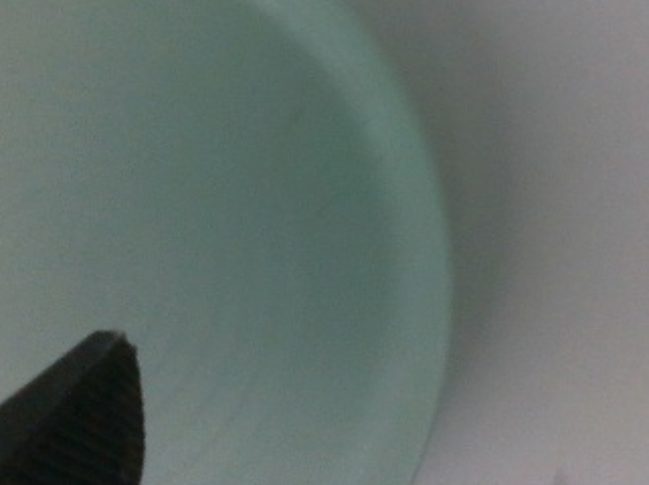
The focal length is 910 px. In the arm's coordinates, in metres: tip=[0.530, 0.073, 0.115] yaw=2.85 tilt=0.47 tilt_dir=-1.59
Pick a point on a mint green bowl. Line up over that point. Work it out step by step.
Mint green bowl: at (67, 128)
Spot straight below the gripper: (447, 328)
Offset right in the picture ≈ -0.092 m
Offset up in the picture ≈ 0.046 m
Picture right, in the arm's axes = (cos(yaw), sin(yaw)) = (cos(2.85), sin(2.85)) = (-0.958, 0.287)
Picture up, in the arm's axes = (-sin(yaw), cos(yaw)) = (-0.287, -0.958)
Move = offset right * picture right + offset up * picture up = -0.092 * (-0.958, 0.287) + 0.046 * (-0.287, -0.958) = (0.075, -0.070) m
New position = tip + move = (0.530, 0.073) + (0.075, -0.070) = (0.605, 0.003) m
Length of the move = sqrt(0.075^2 + (-0.070)^2) = 0.103 m
Lined up before the move (within 0.02 m)? 0.103 >= 0.02, so no
